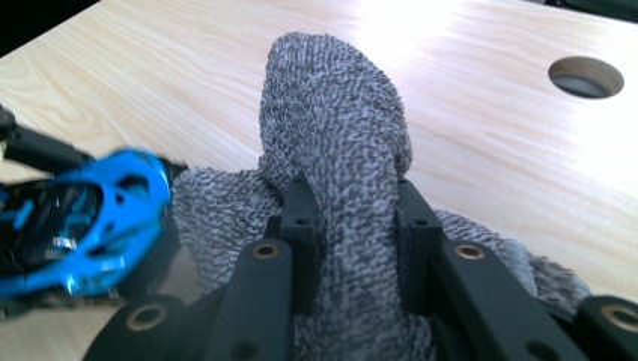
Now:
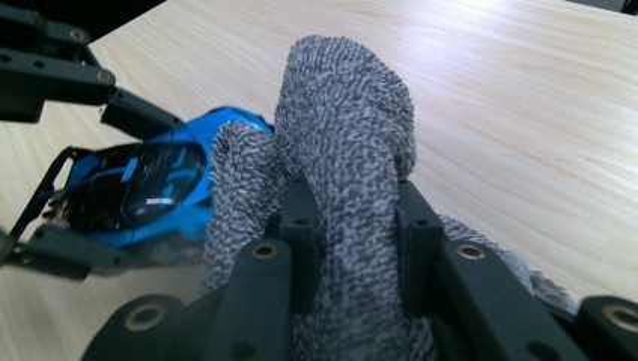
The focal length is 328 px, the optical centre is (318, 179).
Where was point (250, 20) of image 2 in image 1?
[180, 20]
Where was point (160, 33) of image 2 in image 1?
[86, 38]
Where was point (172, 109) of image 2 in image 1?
[98, 117]
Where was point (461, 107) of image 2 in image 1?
hidden
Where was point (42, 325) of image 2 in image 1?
out of view
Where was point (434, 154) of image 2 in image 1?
hidden
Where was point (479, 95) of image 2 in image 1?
[396, 82]
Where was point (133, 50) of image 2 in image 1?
[57, 56]
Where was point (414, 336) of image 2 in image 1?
on the gripper
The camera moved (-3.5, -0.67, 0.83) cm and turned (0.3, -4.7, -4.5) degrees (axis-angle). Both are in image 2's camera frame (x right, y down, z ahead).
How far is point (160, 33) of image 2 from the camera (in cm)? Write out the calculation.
Match in image 1: (86, 38)
Lens distortion: small
With the camera's turn undone = (86, 38) rotated by (-0.3, 4.7, 4.5) degrees = (135, 31)
Disparity in x = 135 − 160 = -25 px
Pixels from centre = 135 − 318 = -183 px
Depth = (focal length × move right − pixels from centre × move ahead) ÷ disparity = (328 × (-3.5) − (-183) × 0.83) ÷ (-25) = (-1148 − (-151.89)) ÷ (-25) = -996.11 ÷ (-25) = 39.8 cm
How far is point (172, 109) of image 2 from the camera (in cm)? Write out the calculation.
Match in image 1: (98, 117)
Lens distortion: small
With the camera's turn undone = (98, 117) rotated by (-0.3, 4.7, 4.5) degrees = (140, 107)
Disparity in x = 140 − 172 = -32 px
Pixels from centre = 140 − 318 = -178 px
Depth = (focal length × move right − pixels from centre × move ahead) ÷ disparity = (328 × (-3.5) − (-178) × 0.83) ÷ (-32) = (-1148 − (-147.74)) ÷ (-32) = -1000.26 ÷ (-32) = 31.3 cm
